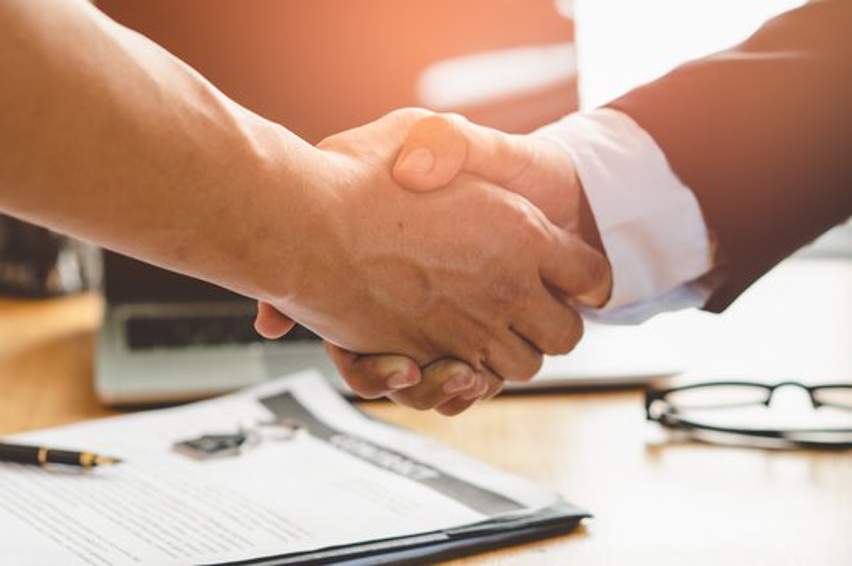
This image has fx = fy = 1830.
(1) Checking: how far is the laptop from my camera right now in metres? No need to be exact.
Solution: Roughly 0.93 meters
(2) distance camera the white dress shirt cuff
Answer in metres. No need to be exact.
Solution: Roughly 0.85 meters
(3) Let me check the distance from the laptop seen at (230, 349) to the white dress shirt cuff seen at (637, 214). Answer in metres. No need to be exact.
Solution: Roughly 0.22 meters
